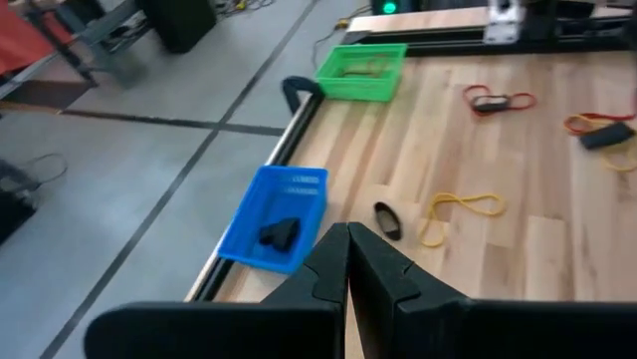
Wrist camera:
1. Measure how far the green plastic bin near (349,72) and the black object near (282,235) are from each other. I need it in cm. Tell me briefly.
Around 40.0 centimetres, point to point.
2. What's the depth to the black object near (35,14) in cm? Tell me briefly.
Around 271.7 centimetres.
